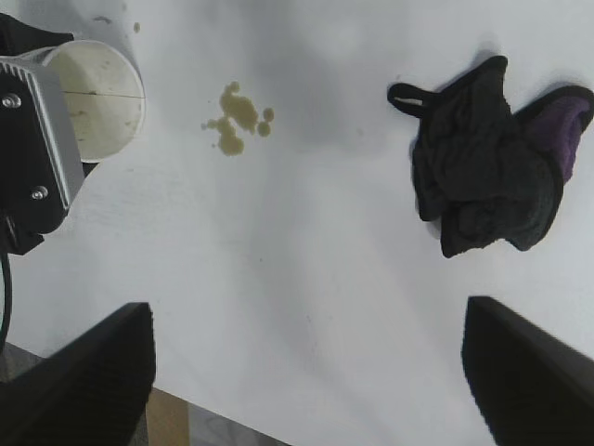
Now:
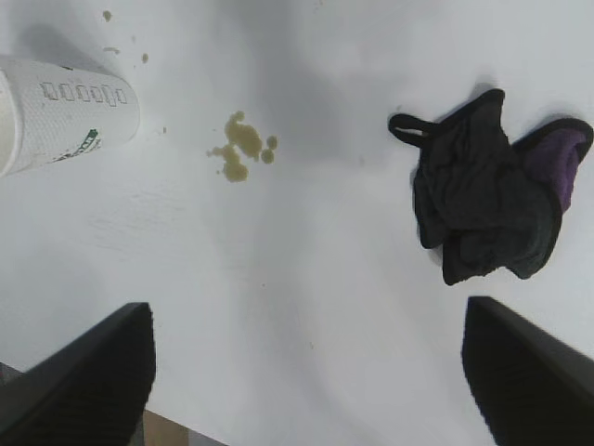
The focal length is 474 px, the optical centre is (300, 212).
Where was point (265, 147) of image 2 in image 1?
[262, 119]
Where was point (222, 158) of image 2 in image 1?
[217, 131]
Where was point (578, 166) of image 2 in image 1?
[581, 135]
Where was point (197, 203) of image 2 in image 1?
[192, 178]
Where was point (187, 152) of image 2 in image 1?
[182, 125]
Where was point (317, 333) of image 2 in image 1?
[315, 306]
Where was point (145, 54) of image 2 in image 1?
[136, 23]
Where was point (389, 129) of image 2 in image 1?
[388, 99]
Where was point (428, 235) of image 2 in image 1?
[427, 207]
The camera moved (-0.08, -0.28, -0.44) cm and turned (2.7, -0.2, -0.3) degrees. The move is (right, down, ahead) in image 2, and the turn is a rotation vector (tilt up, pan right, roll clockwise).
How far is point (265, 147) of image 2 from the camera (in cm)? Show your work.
Match in image 1: (262, 119)
Lens distortion: small
Without the rotation = (262, 119) rotated by (-2.7, 0.2, 0.3) degrees = (264, 142)
Shift in y = 142 - 147 = -5 px, too small to triangulate
Depth ≈ 34.5 cm
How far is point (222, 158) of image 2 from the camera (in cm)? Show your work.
Match in image 1: (217, 131)
Lens distortion: small
Without the rotation = (217, 131) rotated by (-2.7, 0.2, 0.3) degrees = (220, 153)
Shift in y = 153 - 158 = -5 px, too small to triangulate
Depth ≈ 36.2 cm
